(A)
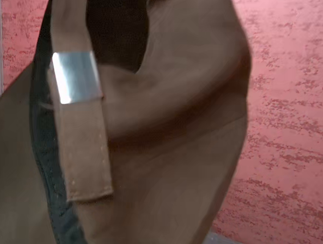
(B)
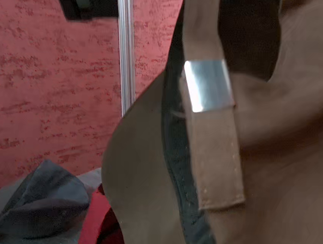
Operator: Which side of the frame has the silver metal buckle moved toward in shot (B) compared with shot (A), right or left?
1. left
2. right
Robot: 2
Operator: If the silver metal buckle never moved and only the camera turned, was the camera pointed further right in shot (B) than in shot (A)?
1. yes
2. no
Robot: 2
